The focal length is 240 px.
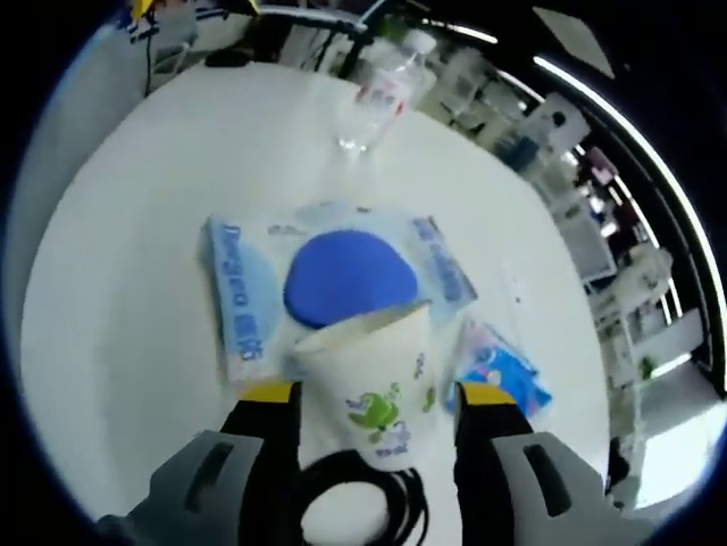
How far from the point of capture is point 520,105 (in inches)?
136.27

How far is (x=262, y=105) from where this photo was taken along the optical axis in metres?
0.250

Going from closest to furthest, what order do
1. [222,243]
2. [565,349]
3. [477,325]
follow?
1. [222,243]
2. [477,325]
3. [565,349]

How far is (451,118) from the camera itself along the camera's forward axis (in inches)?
100.22

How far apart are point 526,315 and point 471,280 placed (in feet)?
0.411

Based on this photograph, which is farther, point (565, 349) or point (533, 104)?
point (533, 104)

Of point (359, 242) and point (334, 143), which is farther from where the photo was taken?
point (334, 143)

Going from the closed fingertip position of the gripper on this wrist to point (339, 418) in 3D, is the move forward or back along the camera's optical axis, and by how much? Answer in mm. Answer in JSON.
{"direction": "back", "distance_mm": 29}

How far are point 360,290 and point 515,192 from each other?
2.007 ft

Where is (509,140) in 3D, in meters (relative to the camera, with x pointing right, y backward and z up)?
(2.121, -2.933, 2.167)

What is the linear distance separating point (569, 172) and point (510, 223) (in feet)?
10.233

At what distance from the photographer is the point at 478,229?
1.107ft

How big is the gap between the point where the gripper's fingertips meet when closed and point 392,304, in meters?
0.067

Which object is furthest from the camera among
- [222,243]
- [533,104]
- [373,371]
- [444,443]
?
[533,104]

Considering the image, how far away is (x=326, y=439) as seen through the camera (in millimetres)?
127

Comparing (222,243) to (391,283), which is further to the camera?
(391,283)

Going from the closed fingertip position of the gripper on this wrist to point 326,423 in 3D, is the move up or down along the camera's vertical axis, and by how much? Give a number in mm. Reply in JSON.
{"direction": "down", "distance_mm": 39}

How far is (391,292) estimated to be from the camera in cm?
18.8

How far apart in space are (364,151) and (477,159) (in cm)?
39.2

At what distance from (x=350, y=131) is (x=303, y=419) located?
298mm

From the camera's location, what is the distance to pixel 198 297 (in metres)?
0.128

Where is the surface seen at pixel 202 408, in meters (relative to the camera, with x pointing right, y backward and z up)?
(-0.103, -0.100, -0.078)

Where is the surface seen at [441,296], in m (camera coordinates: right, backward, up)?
(0.060, -0.214, -0.017)

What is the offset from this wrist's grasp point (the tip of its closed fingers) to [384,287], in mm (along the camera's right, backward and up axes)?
(-4, -60, 48)

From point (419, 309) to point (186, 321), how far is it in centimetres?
14.2

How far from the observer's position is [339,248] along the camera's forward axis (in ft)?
0.599

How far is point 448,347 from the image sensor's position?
206mm
